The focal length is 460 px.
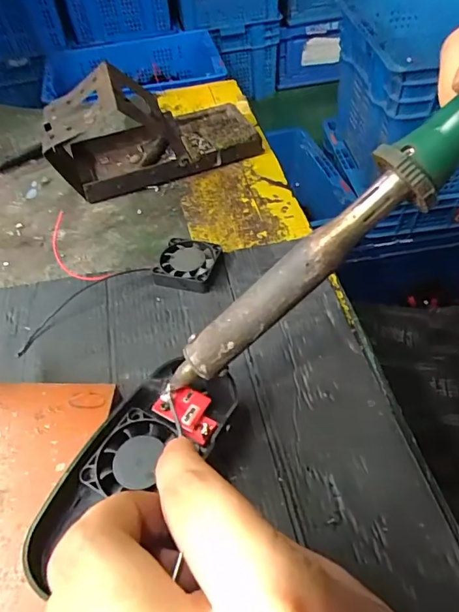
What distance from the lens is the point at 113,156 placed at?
1.410ft

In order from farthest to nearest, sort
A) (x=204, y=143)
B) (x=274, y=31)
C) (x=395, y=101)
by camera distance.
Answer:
(x=274, y=31)
(x=395, y=101)
(x=204, y=143)

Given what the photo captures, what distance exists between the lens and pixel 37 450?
0.23 metres

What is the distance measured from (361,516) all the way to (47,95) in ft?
5.14

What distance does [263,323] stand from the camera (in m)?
0.21

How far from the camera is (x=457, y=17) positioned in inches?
43.60

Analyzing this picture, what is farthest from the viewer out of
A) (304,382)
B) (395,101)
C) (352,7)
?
(352,7)

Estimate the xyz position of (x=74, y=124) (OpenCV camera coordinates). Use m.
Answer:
(-0.116, -0.136, 0.348)

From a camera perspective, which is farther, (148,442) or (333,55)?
(333,55)

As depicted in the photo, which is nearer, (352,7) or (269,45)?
(352,7)

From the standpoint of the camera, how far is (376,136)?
1002 mm

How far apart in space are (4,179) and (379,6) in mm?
961

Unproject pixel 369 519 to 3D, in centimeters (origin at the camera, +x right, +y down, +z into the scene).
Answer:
(6.4, 9.8, 21.4)

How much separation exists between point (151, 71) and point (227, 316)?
173.3 centimetres

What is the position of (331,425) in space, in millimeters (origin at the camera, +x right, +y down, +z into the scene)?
(54, 63, 245)

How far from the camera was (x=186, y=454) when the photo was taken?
0.525ft

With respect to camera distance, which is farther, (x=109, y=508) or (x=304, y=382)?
(x=304, y=382)

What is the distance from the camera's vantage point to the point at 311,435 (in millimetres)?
243

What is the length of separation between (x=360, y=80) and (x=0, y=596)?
1091 mm

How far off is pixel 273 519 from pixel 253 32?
188.9 centimetres

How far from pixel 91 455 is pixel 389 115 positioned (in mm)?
897

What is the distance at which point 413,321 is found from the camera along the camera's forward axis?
0.46 m

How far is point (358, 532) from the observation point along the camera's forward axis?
21.1 centimetres
